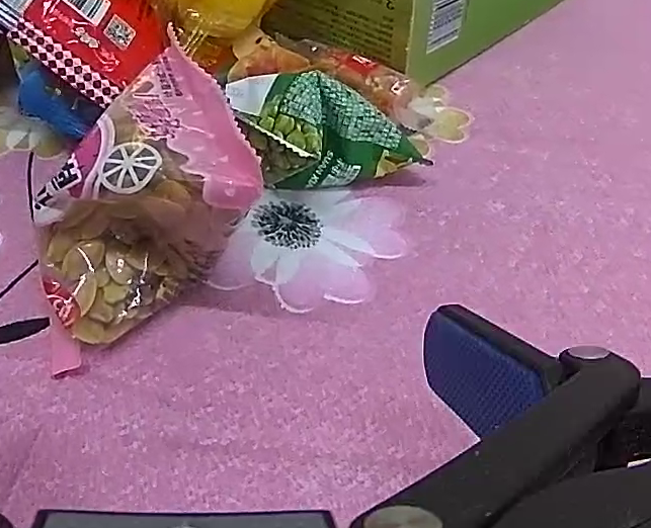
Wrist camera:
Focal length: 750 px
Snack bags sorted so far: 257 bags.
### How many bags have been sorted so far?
257 bags have been sorted so far.

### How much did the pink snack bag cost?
Can't tell from the photo.

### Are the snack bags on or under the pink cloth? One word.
On

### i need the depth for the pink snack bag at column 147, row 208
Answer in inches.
roughly 7.1 inches

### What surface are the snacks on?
They are on a pink cloth with a flower pattern.

